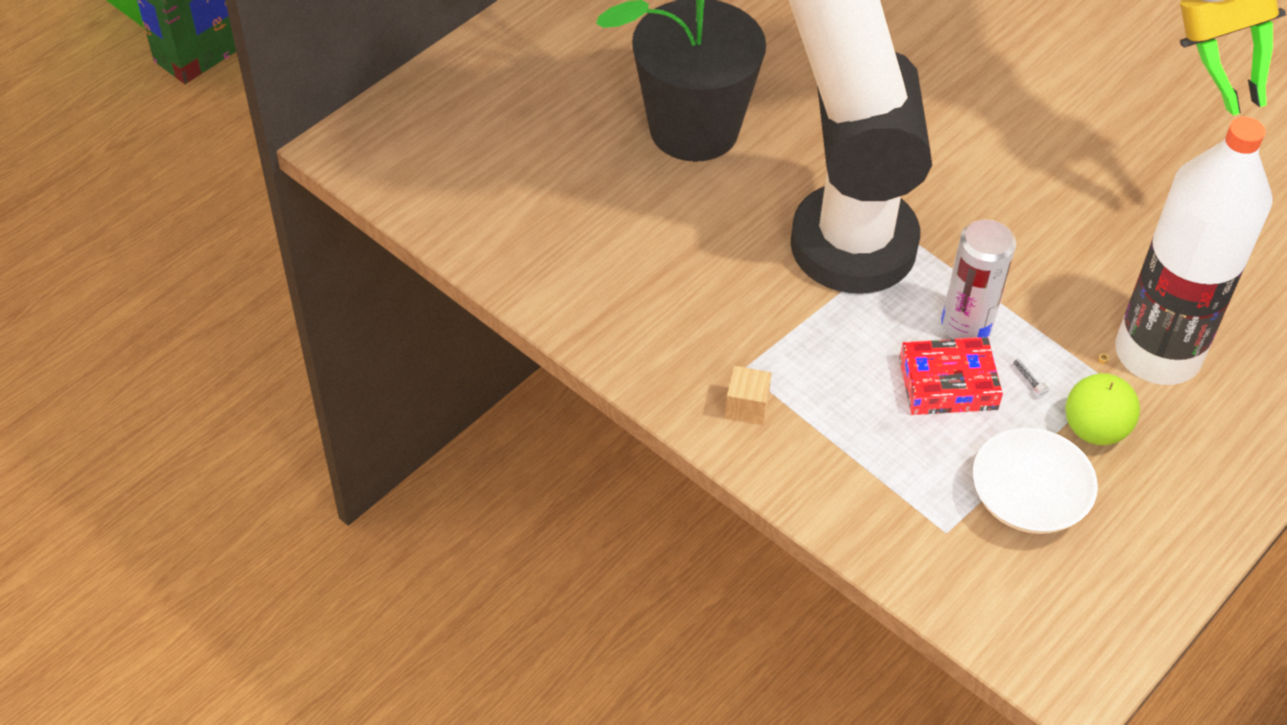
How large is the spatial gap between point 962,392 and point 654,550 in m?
0.88

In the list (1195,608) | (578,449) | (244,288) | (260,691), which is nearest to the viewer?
(1195,608)

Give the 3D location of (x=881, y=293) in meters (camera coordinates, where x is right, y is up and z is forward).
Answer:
(0.245, 0.071, 1.824)

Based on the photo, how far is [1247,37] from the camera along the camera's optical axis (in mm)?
2075

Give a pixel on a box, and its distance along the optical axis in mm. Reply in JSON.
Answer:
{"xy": [950, 375], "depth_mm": 1725}

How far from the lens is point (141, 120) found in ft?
9.88

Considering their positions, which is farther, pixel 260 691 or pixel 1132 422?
pixel 260 691

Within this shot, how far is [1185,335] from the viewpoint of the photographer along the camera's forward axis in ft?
5.57

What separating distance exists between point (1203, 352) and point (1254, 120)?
27.6cm

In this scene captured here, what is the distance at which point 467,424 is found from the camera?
103.37 inches

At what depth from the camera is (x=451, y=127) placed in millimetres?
1962

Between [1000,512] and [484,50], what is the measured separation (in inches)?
32.08

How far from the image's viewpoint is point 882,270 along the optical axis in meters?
1.80

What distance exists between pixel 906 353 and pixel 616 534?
87.3cm

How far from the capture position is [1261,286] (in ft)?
6.04

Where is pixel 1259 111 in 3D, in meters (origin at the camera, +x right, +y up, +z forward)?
(0.696, 0.283, 1.999)

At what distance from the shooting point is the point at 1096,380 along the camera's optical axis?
5.523 ft

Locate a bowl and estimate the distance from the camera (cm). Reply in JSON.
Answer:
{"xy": [1034, 480], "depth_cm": 168.0}

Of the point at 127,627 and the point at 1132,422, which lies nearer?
the point at 1132,422
